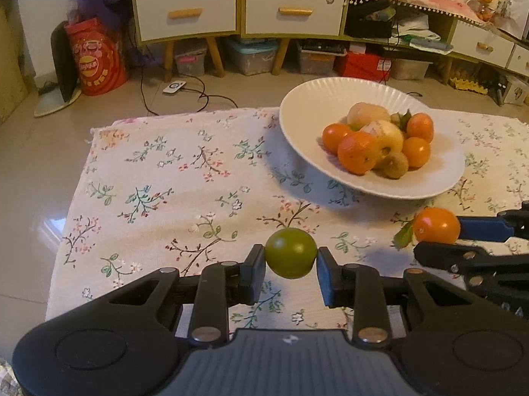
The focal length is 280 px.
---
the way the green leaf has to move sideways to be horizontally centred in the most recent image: left.
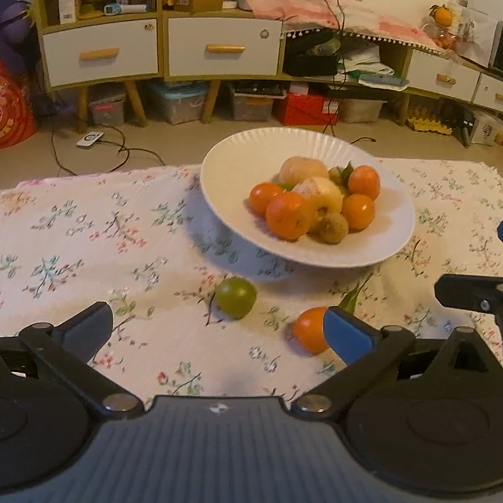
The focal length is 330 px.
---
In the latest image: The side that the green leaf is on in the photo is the right.
